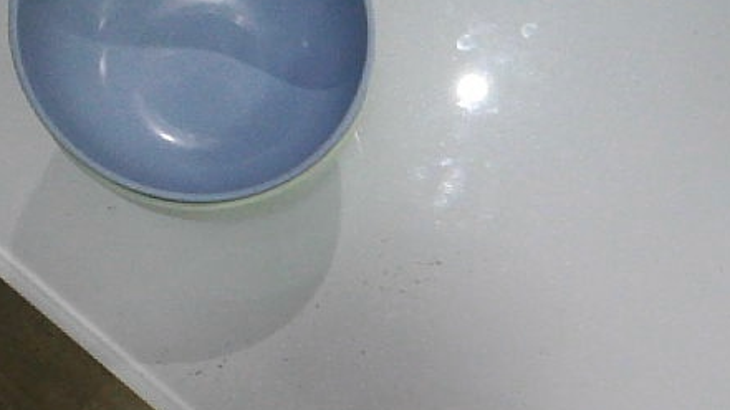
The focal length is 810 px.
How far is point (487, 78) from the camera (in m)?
0.400
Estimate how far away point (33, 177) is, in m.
0.374
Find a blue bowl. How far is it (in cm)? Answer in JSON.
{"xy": [192, 43], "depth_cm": 37.4}
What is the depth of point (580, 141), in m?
0.391
